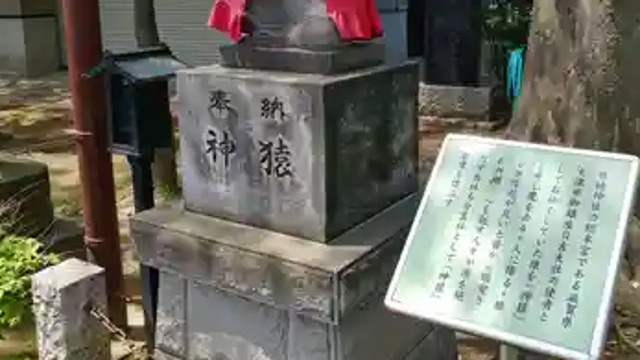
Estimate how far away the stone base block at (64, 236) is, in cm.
417.2
